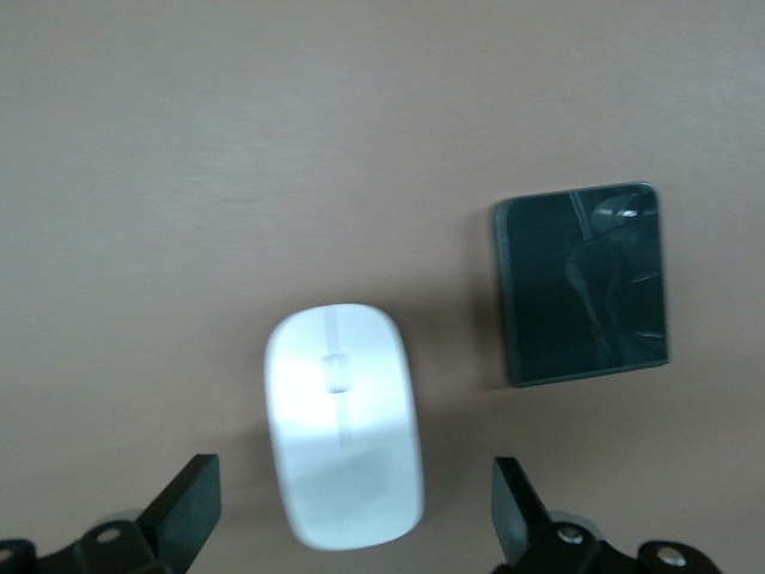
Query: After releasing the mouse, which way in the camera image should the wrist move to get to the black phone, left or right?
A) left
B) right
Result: B) right
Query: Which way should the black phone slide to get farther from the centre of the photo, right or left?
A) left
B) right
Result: B) right
